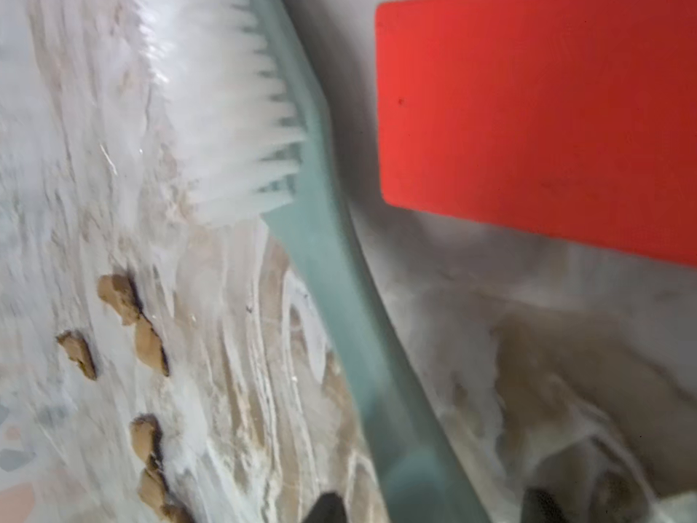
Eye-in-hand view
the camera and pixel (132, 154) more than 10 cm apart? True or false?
True.
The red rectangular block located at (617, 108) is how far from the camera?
5.0 cm.
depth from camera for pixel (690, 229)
4.8 cm.
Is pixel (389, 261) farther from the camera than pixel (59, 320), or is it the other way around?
Pixel (59, 320).
